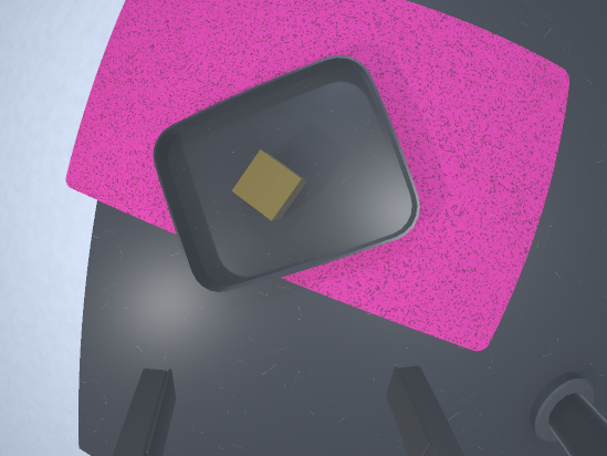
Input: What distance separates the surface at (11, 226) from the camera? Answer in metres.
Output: 1.492 m
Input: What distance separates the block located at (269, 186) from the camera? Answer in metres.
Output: 0.318 m
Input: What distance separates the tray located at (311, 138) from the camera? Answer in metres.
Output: 0.355 m
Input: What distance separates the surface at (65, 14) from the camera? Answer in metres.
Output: 1.357 m
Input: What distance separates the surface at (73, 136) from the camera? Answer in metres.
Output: 1.395 m
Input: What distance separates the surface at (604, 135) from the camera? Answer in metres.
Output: 0.314 m
